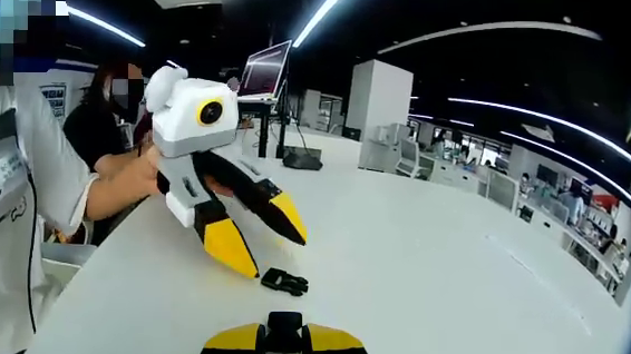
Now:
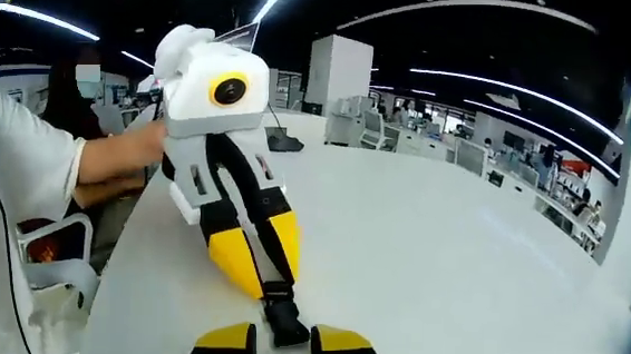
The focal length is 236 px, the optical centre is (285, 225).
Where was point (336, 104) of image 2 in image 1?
[374, 130]
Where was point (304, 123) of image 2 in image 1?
[339, 146]
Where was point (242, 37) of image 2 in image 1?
[274, 56]
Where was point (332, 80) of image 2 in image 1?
[371, 106]
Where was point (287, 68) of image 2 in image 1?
[328, 91]
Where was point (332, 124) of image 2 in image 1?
[370, 150]
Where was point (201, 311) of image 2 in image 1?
[161, 290]
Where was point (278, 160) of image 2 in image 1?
[291, 177]
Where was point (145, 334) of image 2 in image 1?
[110, 298]
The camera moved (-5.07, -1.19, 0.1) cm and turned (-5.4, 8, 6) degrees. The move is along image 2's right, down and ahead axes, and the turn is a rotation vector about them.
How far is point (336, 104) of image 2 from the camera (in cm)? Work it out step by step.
Same point in image 1: (374, 130)
Lens distortion: too large to triangulate
Depth by eye: about 436.3 cm
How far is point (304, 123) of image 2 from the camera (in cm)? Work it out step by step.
Same point in image 1: (339, 146)
Lens distortion: too large to triangulate
Depth by eye: about 200.9 cm
